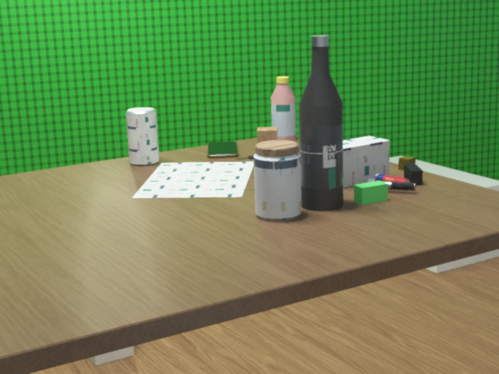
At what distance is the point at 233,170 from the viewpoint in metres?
1.828

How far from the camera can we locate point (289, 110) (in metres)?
2.078

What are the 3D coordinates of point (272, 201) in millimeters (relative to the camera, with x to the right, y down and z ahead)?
(39, 24, 1441)

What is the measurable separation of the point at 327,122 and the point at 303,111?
46 mm

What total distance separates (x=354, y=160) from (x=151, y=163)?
0.486 metres

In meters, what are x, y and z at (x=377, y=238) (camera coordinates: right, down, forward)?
(0.202, 0.080, 1.347)

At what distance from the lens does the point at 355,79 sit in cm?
431.8

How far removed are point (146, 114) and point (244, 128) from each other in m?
2.366

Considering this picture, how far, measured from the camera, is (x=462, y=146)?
457.4 centimetres

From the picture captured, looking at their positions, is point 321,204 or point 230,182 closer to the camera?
point 321,204

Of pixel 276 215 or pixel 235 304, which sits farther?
pixel 276 215

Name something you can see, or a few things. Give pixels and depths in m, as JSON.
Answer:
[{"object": "block", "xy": [413, 173], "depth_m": 1.645}]

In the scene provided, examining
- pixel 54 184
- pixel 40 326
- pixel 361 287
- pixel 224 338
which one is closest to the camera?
pixel 40 326

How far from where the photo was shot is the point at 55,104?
3948 mm

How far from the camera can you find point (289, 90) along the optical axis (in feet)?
6.817

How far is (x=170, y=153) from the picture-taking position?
2.021m

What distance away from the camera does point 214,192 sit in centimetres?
165.6

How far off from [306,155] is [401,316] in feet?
6.165
